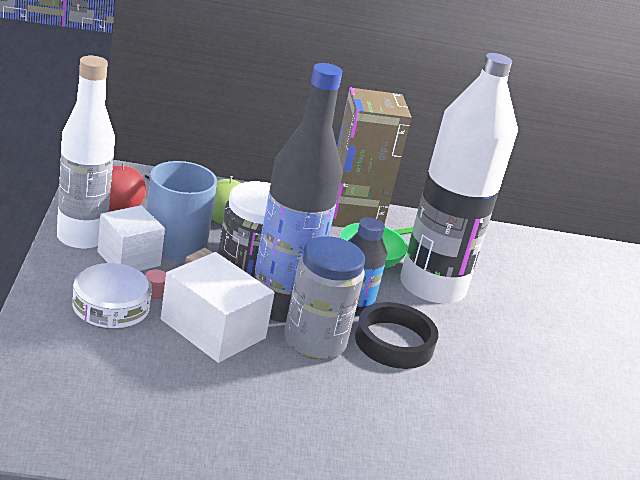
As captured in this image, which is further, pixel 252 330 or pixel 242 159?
pixel 242 159

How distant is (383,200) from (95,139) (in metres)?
0.405

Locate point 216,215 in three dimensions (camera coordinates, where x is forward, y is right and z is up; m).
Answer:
(1.296, -0.134, 0.032)

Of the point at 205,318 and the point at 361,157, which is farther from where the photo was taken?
the point at 361,157

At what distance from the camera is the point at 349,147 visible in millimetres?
1306

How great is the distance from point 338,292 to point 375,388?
11.7 centimetres

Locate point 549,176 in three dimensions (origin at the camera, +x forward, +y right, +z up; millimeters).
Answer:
(1814, 415, 115)

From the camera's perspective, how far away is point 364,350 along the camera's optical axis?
113.9cm

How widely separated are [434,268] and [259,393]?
0.987ft

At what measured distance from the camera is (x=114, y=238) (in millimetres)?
1171

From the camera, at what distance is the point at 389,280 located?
4.201 ft

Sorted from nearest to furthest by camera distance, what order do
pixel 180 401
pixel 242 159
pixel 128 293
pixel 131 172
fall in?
pixel 180 401 → pixel 128 293 → pixel 131 172 → pixel 242 159

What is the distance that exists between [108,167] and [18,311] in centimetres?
20.0

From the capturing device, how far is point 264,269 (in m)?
1.140

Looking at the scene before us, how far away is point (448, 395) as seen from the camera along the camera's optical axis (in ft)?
3.624

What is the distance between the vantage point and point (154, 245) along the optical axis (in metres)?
1.190

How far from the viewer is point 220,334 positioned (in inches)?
41.80
